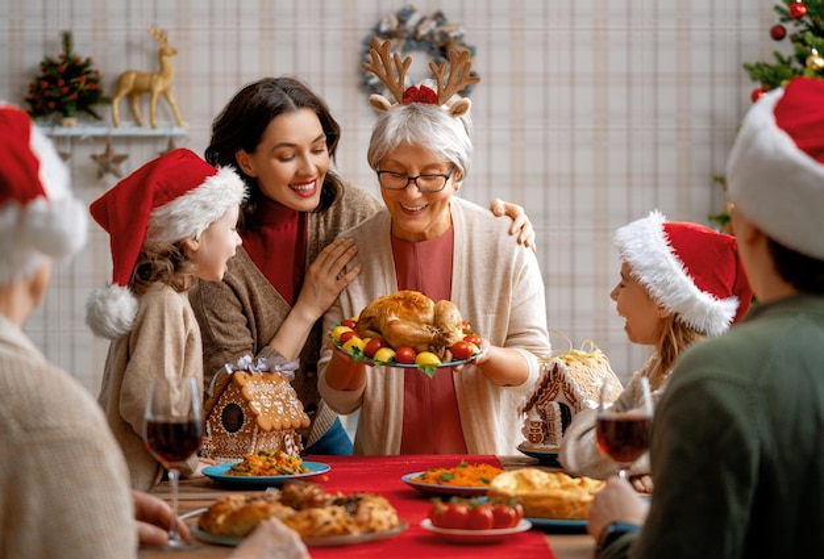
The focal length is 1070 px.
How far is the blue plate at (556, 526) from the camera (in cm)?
183.7
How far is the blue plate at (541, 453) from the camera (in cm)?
254.3
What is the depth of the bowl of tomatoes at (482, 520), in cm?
172.9
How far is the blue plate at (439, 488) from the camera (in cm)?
206.6
